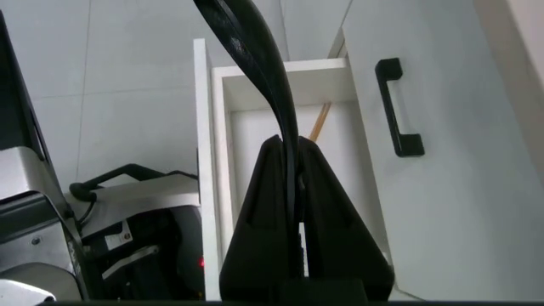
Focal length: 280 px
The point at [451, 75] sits 8 inches from the camera.
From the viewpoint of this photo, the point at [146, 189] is 25 inches away.
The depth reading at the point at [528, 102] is 5 inches.
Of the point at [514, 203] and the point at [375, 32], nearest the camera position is the point at [514, 203].
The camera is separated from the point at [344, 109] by 21 inches.
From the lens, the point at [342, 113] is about 21 inches away.
